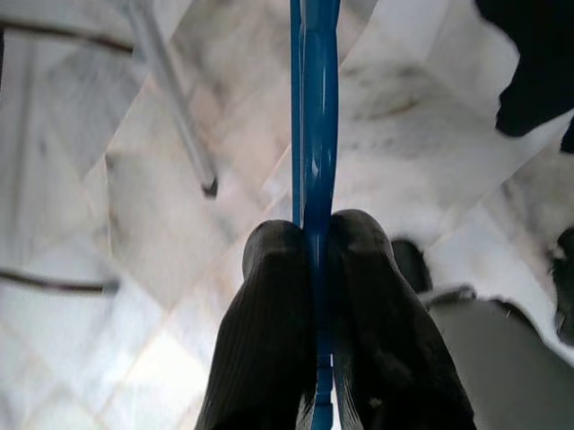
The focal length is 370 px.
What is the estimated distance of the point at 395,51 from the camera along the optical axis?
1.917ft

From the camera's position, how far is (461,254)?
0.572 metres

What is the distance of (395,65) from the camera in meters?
0.585

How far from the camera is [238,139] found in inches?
24.92

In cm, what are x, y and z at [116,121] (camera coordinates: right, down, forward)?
(-33.6, -17.6, 68.8)

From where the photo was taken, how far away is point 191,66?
64.6 centimetres

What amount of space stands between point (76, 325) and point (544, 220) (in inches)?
34.25

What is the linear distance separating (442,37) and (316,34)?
23.55 inches

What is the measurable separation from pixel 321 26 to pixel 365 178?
0.532 metres

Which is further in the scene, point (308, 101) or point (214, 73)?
point (214, 73)

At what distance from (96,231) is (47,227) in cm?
12.5

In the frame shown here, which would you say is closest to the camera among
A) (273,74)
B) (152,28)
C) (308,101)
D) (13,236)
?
(308,101)

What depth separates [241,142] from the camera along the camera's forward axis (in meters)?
0.632

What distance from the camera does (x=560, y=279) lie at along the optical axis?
0.547 metres

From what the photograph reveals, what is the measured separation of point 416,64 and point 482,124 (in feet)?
0.464

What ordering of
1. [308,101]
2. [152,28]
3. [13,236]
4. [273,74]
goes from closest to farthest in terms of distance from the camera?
1. [308,101]
2. [152,28]
3. [273,74]
4. [13,236]

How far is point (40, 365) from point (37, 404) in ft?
0.281

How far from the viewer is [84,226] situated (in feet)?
2.344

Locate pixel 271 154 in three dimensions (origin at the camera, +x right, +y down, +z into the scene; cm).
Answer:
(-3.5, -10.2, 62.3)

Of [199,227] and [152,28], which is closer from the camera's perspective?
[152,28]

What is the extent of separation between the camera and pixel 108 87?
0.691 meters

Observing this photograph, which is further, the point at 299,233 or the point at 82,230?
the point at 82,230

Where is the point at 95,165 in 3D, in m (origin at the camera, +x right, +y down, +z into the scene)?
(-0.385, -0.094, 0.704)
